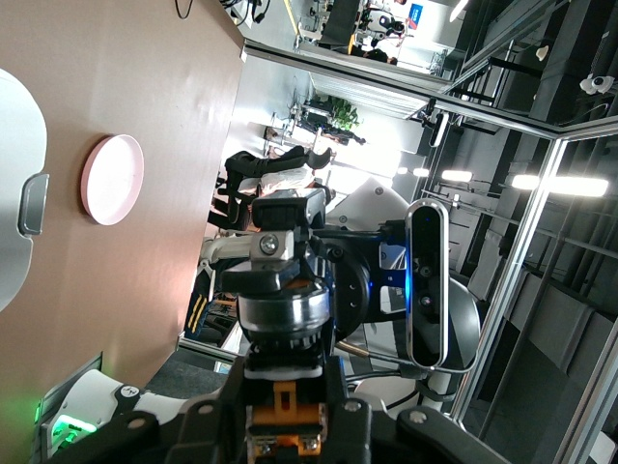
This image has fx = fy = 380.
Prompt: Give me the depth of pixel (x=445, y=345).
A) 12 centimetres
B) 25 centimetres
Response: B)

Prompt: How far does pixel (x=407, y=399) sit from pixel (x=445, y=345)?
A) 14 centimetres
B) 24 centimetres
Response: B)

Prompt: how far behind pixel (x=441, y=278), depth-wise, is pixel (x=20, y=42)?
A) 9 centimetres
B) 24 centimetres
C) 15 centimetres
Response: B)

